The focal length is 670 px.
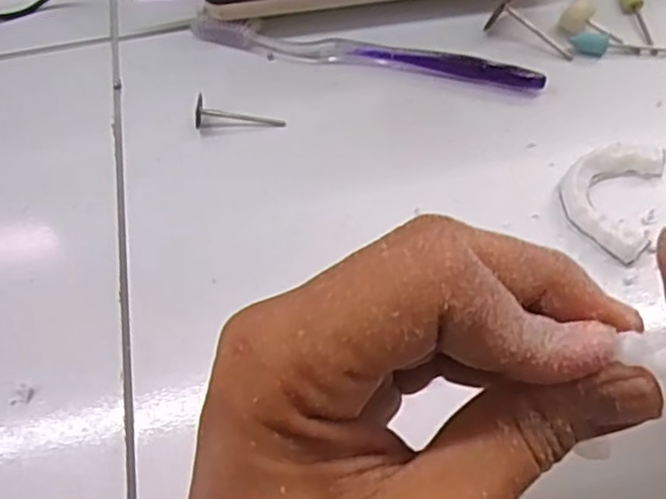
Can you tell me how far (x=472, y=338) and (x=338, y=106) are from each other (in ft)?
0.721

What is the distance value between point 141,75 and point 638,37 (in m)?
0.263

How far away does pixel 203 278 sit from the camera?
11.60 inches

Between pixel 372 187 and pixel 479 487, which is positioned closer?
pixel 479 487

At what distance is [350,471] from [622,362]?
0.220ft

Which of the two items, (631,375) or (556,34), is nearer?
(631,375)

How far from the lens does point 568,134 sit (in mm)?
322

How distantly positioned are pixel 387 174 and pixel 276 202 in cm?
5.5

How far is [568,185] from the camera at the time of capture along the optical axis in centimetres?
29.8

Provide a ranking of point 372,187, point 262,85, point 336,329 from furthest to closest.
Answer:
point 262,85
point 372,187
point 336,329

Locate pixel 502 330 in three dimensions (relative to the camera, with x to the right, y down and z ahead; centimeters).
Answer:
(3.5, 1.7, 14.1)

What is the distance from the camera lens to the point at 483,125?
0.327 metres

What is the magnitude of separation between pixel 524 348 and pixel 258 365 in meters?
0.057

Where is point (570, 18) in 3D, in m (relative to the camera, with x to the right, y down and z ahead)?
(0.124, -0.121, 0.352)

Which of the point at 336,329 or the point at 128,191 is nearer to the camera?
the point at 336,329

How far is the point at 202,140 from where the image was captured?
0.335 metres

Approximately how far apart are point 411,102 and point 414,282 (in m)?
0.216

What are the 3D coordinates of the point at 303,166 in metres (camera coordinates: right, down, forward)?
(-0.014, -0.040, 0.325)

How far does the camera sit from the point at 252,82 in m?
0.350

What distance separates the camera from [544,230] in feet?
0.970

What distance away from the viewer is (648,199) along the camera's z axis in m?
0.300

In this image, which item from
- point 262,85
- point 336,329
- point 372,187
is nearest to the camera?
point 336,329

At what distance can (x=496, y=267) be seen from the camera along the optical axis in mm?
160
